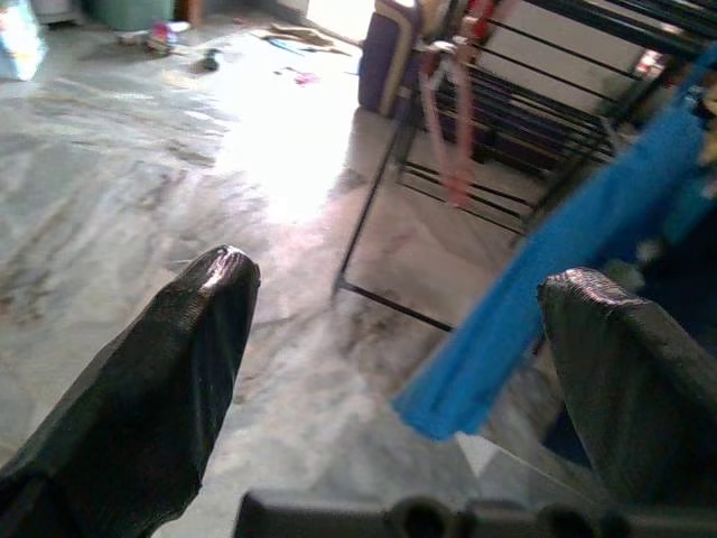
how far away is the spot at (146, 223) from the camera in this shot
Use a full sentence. The spot at (146, 223) has a depth from the camera of 117.8 centimetres.
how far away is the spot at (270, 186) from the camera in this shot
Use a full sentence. The spot at (270, 186) has a depth from the camera of 144.4 centimetres.
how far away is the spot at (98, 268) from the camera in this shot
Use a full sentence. The spot at (98, 268) has a depth from the camera of 103.1 centimetres.
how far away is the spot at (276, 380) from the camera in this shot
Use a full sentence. The spot at (276, 380) has a depth from the camera of 94.9 centimetres.
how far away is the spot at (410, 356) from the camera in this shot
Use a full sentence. The spot at (410, 356) has a depth from the camera of 109.0 centimetres.
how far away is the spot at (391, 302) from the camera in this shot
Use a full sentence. The spot at (391, 302) has a depth from the camera of 119.8 centimetres.
